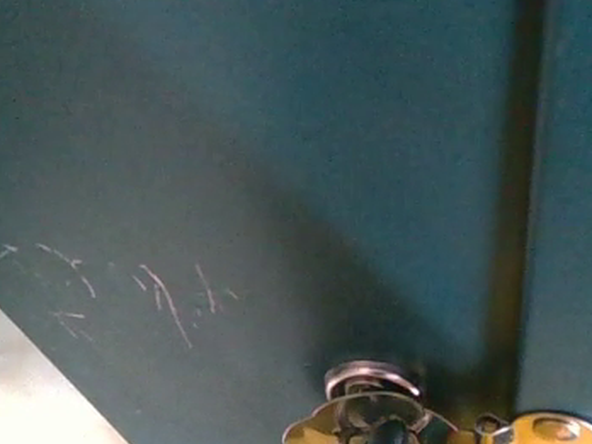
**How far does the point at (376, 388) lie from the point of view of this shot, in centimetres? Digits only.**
7.6

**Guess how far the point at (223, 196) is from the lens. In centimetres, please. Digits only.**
6.2

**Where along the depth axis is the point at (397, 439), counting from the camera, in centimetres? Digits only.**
7.1

